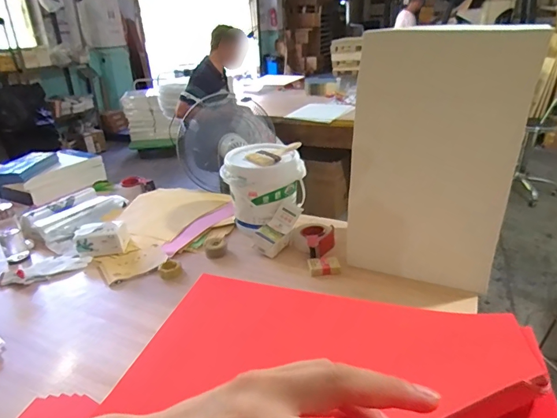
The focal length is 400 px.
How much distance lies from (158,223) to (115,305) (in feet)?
1.432

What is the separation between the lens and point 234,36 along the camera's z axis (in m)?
2.383

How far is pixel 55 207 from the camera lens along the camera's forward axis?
1501 millimetres

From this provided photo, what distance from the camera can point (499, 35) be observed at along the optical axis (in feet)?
2.832

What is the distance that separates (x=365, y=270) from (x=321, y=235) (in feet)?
0.605

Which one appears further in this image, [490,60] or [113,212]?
[113,212]

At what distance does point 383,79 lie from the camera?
952 mm

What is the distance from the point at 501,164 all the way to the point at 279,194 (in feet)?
2.091

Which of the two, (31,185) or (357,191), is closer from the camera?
(357,191)

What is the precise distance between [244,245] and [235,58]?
163.1 centimetres

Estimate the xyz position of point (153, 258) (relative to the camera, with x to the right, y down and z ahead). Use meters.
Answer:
(-0.384, 0.152, 1.237)

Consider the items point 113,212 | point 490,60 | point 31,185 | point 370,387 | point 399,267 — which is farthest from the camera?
point 31,185

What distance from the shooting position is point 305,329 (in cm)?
39.0

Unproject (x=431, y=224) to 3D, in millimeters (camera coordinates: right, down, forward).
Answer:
(391, 39, 1022)

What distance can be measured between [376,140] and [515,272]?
192.0cm

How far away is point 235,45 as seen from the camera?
8.004 feet

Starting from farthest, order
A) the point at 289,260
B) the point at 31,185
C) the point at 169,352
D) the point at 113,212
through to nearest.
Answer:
the point at 31,185
the point at 113,212
the point at 289,260
the point at 169,352

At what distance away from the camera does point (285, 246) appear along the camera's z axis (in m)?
1.246

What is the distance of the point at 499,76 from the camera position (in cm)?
89.0

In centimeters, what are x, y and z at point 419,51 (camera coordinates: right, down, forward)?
(32.2, -36.1, 91.7)

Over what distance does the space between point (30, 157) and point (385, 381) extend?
76.17 inches

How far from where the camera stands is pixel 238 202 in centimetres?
134.7
